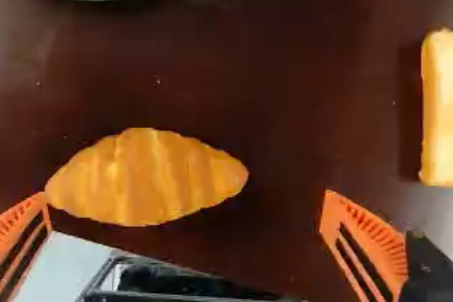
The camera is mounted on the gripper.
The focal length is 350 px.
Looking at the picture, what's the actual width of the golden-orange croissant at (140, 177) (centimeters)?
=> 6.5 cm.
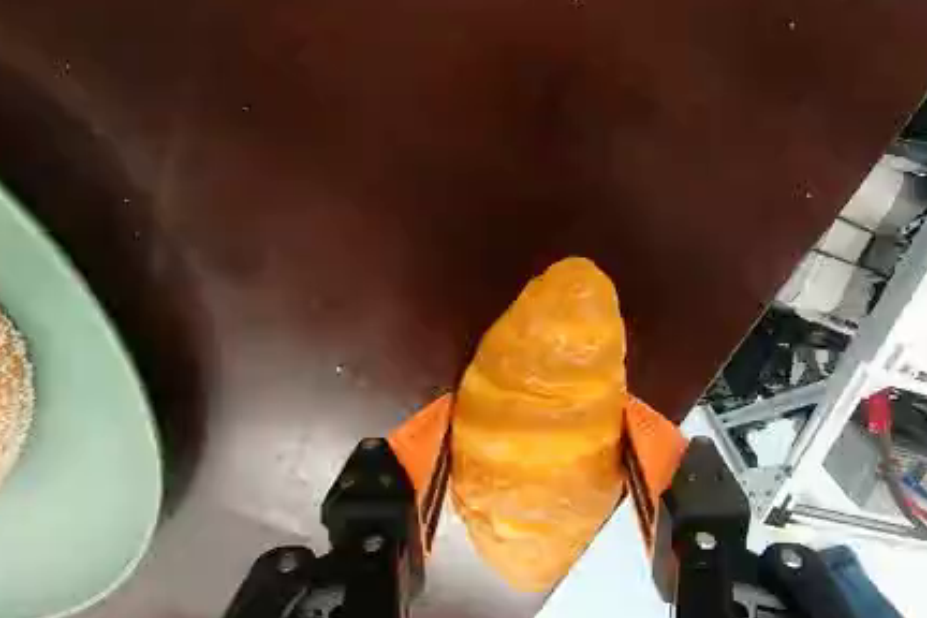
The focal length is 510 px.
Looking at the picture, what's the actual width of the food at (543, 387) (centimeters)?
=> 5.5 cm.
